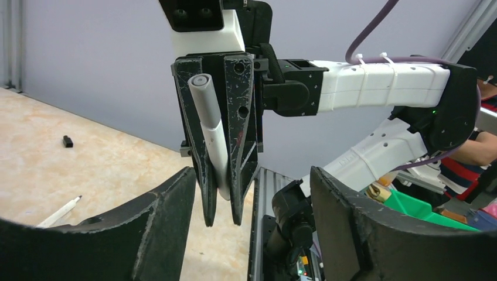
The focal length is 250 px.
Along the tool axis, the white pen at (201, 84) sits beyond the tool tip by 0.021 m.
The horizontal offset in the image from the tool tip to the white pen at (201, 84) is 0.026 m left.
